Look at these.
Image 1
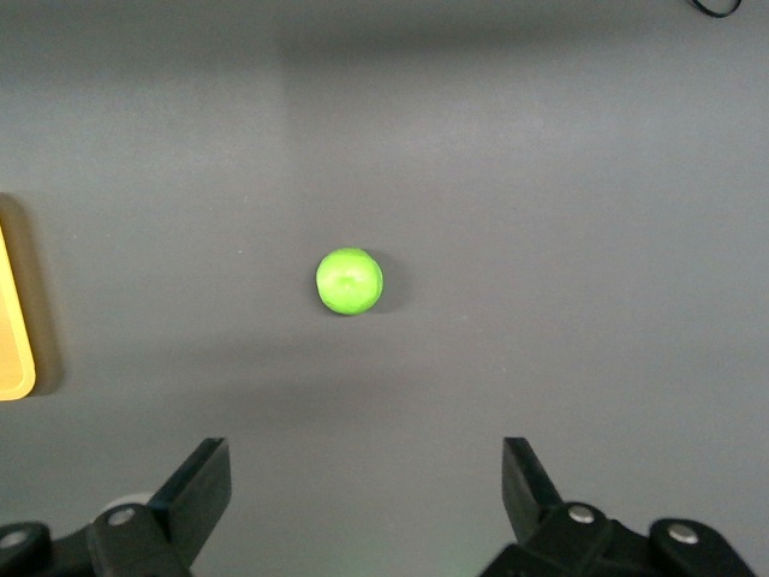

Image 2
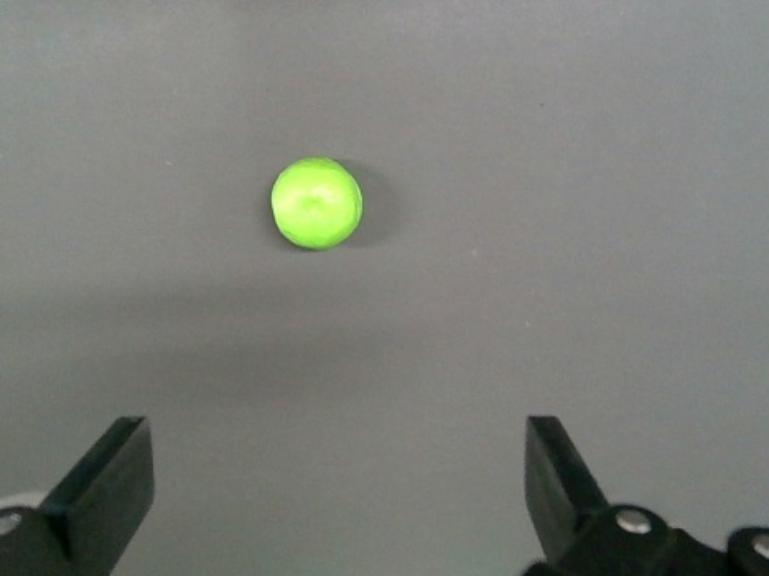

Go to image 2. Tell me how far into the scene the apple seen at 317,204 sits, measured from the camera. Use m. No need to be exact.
0.52 metres

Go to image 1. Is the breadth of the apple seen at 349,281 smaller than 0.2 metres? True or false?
True

